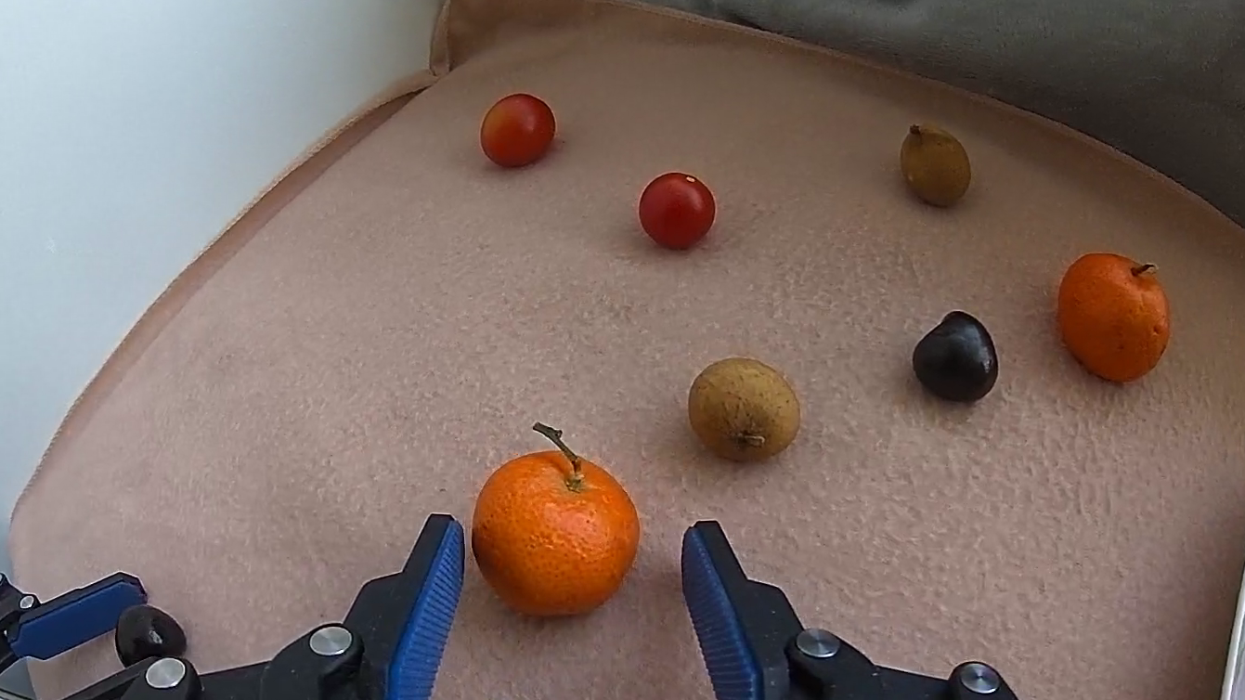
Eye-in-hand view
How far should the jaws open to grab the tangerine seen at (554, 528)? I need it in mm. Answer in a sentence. A gripper closing on the tangerine seen at (554, 528) needs an opening of about 36 millimeters.
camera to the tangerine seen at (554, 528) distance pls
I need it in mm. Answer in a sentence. The tangerine seen at (554, 528) appears at a camera distance of 112 millimeters.
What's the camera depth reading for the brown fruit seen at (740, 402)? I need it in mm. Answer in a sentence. Measured from the camera, the brown fruit seen at (740, 402) is 127 millimeters away.
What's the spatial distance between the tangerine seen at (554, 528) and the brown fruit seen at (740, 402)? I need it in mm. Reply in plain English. Straight-line distance, the tangerine seen at (554, 528) to the brown fruit seen at (740, 402): 51 millimeters.
